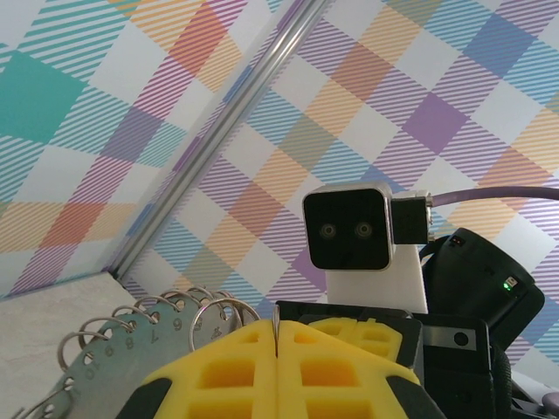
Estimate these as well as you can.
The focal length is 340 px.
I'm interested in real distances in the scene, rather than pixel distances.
measured distance the point at x=491, y=218 to the point at x=381, y=54	38.1 centimetres
the point at x=527, y=107 range from camera	62.0 centimetres
the point at x=264, y=148 depth (from camera)	72.6 centimetres
